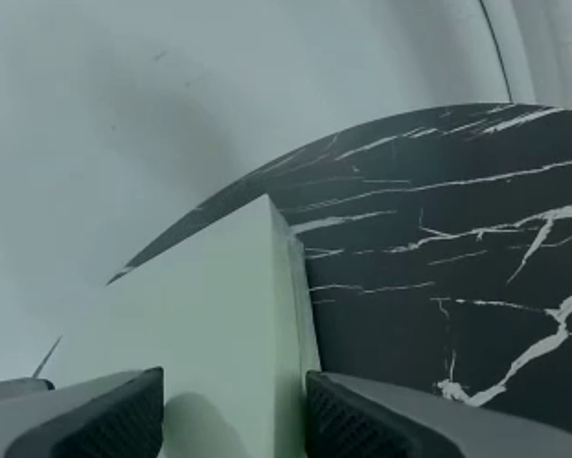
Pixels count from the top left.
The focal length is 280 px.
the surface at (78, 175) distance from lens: 43 cm
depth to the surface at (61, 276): 45 cm
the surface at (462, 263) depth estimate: 16 cm
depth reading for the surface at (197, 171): 53 cm
